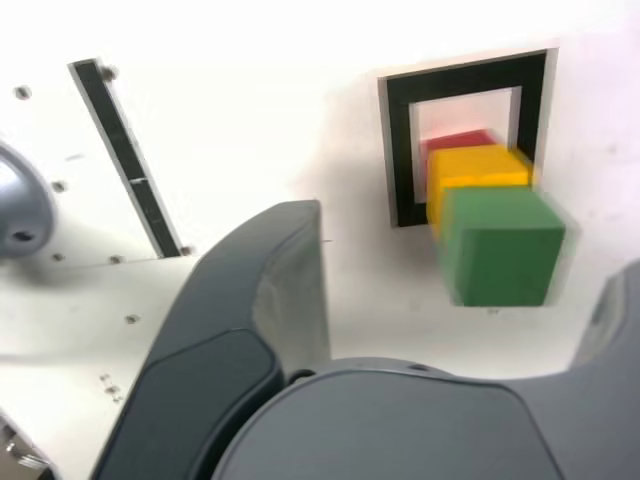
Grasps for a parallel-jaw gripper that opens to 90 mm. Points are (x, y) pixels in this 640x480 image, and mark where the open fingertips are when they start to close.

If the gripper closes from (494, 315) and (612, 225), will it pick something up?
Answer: No

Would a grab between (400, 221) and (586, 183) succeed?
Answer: Yes

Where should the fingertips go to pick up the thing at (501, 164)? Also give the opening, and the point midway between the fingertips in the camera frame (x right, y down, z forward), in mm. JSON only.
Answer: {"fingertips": [[435, 282], [541, 175]], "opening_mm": 69, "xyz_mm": [78, -3, 182]}

